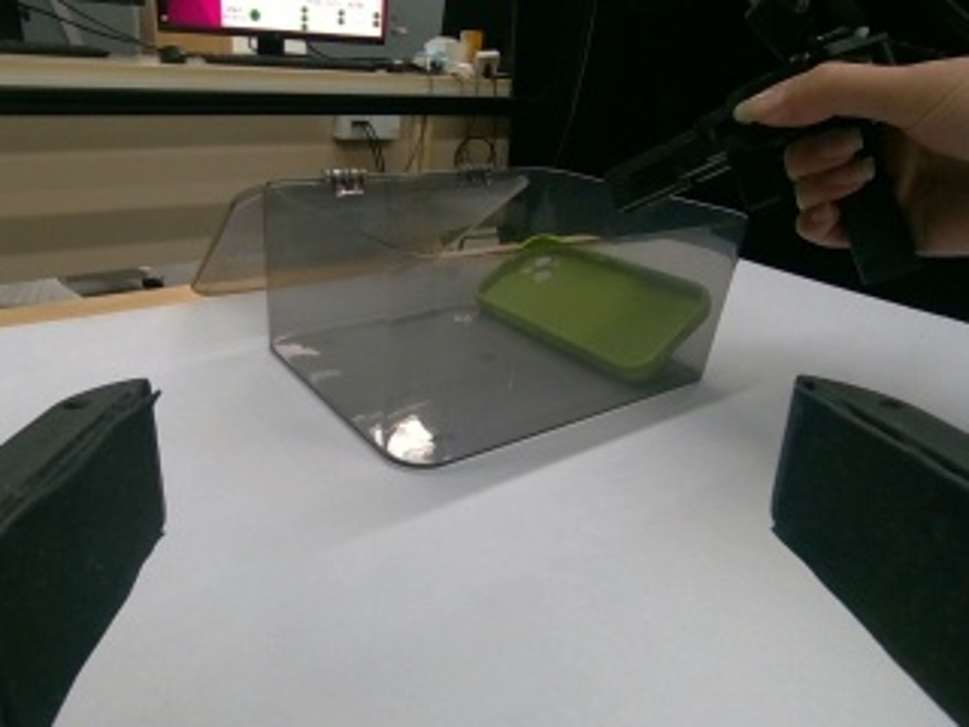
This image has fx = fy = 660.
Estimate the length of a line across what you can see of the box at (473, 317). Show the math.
Actual size ≈ 25.3 cm
Edge pixels: (270, 322), (718, 312)
Apparent size = √((718 − 270)² + (322 − 312)²) = 448 px
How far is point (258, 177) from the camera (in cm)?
151.9
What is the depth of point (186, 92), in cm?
106.9
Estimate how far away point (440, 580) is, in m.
0.233
